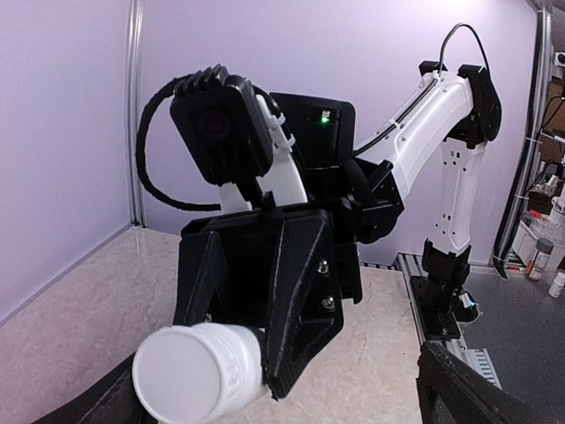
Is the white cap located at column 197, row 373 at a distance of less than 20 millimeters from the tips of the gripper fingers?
no
